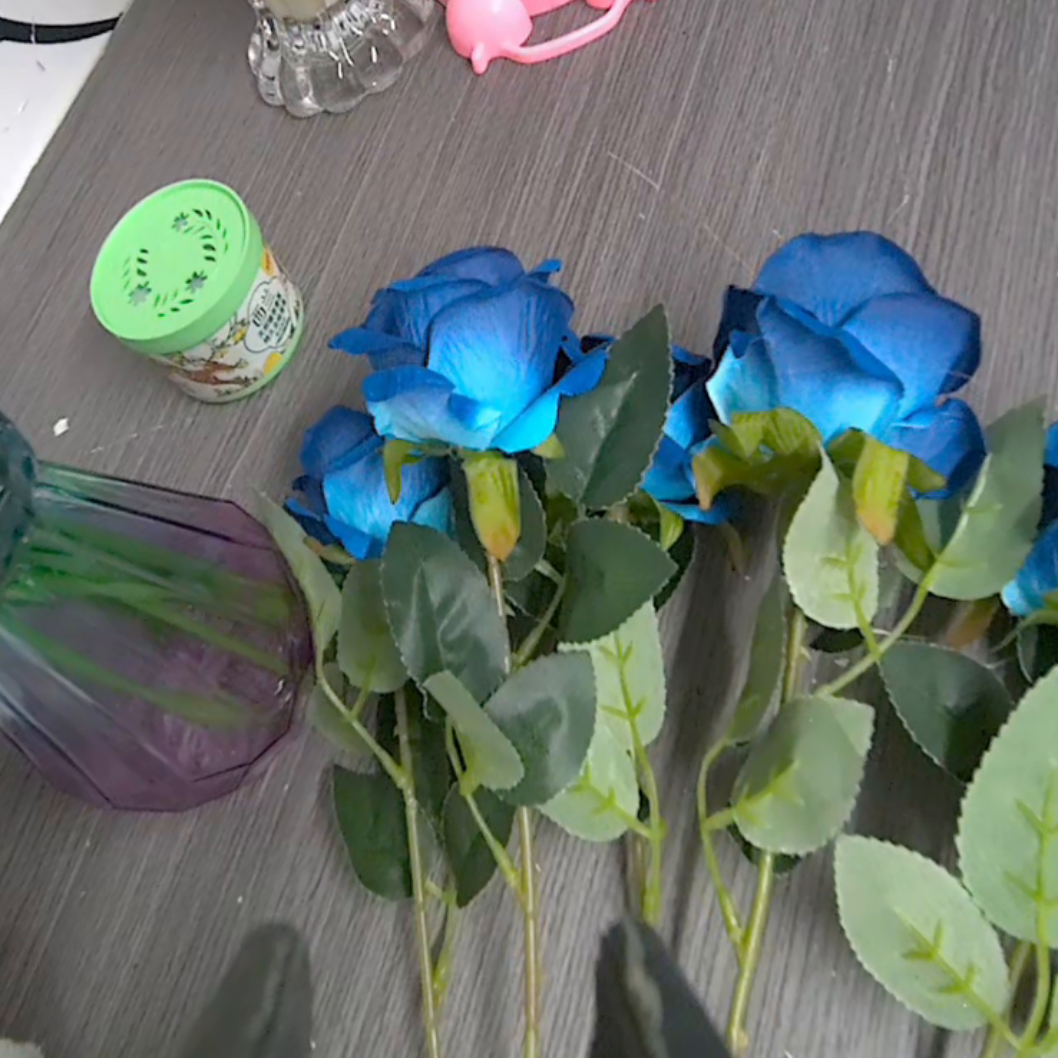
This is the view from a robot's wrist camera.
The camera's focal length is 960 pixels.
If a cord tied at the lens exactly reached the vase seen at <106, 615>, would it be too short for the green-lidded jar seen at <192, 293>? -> yes
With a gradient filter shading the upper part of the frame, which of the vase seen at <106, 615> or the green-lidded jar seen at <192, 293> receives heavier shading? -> the green-lidded jar
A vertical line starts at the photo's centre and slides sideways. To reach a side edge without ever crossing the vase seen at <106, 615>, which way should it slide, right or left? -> right
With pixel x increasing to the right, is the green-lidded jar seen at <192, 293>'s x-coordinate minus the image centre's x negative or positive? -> negative
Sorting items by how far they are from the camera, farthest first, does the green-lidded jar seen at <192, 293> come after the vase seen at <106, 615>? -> no
